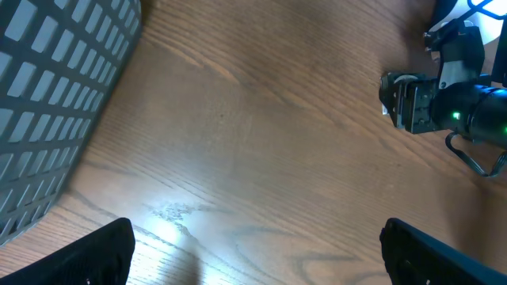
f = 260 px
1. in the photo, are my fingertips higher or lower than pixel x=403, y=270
The fingertips are higher in the photo.
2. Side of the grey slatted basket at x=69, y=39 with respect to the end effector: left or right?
With the gripper as reference, the grey slatted basket at x=69, y=39 sits to the left.
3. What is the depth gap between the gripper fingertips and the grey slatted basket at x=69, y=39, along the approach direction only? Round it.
Moving straight along its axis, the tool tip reaches the level of the grey slatted basket at x=69, y=39 after 16 centimetres.
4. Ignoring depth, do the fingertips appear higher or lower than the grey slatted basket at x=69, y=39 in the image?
The fingertips are lower in the image.
